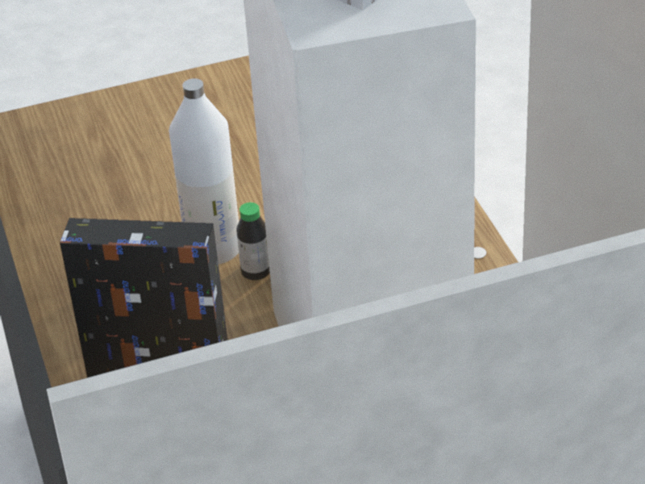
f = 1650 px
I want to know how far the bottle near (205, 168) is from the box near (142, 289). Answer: 31 cm
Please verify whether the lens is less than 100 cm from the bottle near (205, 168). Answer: No
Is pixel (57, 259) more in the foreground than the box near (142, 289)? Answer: No
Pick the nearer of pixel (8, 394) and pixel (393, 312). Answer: Pixel (393, 312)
